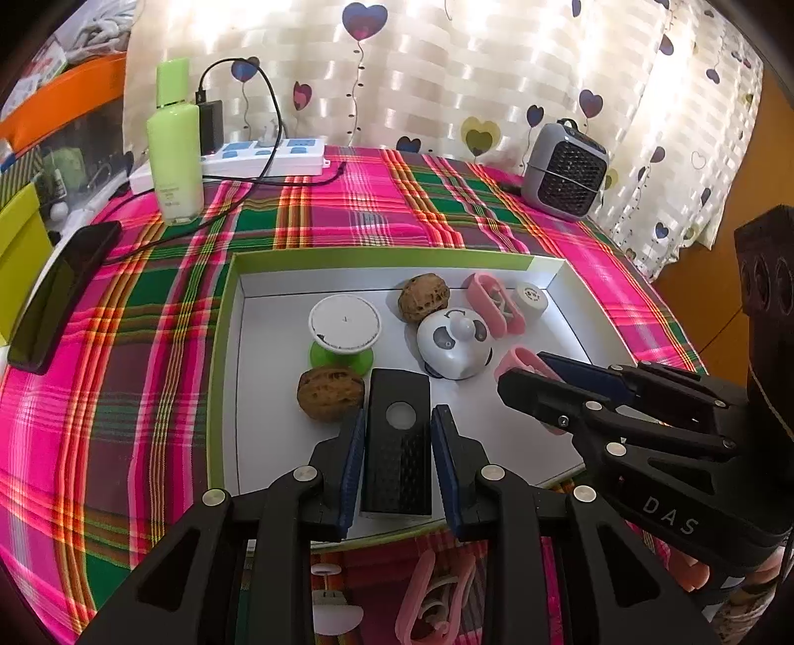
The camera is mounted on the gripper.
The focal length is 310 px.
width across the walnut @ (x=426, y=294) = 0.030 meters
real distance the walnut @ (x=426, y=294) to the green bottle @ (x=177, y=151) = 0.228 meters
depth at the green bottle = 0.162 meters
